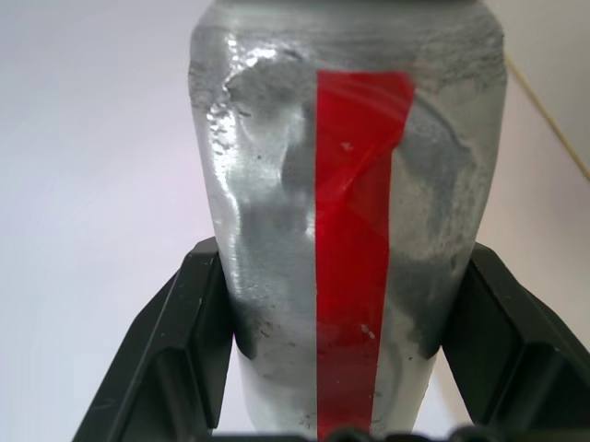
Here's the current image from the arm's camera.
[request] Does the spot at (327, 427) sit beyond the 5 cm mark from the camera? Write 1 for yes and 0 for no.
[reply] 1
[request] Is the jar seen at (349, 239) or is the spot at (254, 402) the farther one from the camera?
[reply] spot at (254, 402)
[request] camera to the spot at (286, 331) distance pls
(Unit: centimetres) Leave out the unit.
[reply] 6.7
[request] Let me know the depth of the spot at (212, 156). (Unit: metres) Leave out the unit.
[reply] 0.062
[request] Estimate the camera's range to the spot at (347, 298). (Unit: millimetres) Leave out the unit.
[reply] 62
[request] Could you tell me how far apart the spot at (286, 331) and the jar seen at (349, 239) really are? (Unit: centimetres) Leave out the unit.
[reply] 2.2
